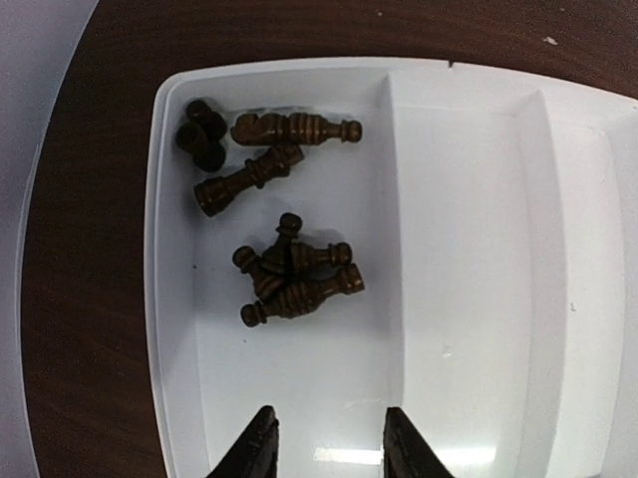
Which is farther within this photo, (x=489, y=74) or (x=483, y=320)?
(x=483, y=320)

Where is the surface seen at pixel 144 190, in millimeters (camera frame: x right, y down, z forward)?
(-106, -33, 172)

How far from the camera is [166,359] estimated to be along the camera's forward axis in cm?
12.9

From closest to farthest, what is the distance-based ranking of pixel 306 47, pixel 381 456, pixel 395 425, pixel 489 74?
pixel 395 425 → pixel 489 74 → pixel 381 456 → pixel 306 47

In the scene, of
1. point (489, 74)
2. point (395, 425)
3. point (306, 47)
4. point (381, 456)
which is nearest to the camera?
point (395, 425)

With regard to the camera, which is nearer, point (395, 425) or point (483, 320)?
point (395, 425)

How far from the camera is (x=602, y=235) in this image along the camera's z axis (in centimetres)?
15.7

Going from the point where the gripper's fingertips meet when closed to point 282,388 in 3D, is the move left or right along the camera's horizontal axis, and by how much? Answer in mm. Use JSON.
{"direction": "left", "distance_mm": 24}

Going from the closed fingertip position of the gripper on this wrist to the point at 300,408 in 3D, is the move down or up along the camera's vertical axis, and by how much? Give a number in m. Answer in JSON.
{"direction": "down", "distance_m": 0.028}

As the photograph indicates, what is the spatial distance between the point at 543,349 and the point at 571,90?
13.5 cm

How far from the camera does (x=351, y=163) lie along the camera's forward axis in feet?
0.540

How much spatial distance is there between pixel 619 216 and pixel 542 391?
0.399ft

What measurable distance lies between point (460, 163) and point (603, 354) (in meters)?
0.149

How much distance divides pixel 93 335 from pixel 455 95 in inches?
9.68

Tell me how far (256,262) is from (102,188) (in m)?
0.117

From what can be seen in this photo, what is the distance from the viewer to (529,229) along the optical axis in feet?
0.521

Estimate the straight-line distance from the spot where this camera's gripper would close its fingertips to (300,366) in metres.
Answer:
0.067

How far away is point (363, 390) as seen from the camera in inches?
6.16

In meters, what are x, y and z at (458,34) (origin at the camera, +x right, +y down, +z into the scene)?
(0.083, -0.137, 0.174)

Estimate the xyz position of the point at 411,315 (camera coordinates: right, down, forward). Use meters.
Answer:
(0.041, 0.033, 0.158)

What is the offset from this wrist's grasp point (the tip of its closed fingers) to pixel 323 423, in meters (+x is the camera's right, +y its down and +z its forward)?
(-0.003, 0.037, 0.063)

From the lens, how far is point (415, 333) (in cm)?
15.8

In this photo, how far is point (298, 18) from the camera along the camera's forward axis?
17.7cm

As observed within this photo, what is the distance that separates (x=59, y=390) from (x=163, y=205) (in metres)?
0.164

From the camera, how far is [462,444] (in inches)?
5.98

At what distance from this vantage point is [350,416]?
0.156 m

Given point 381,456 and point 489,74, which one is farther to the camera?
point 381,456
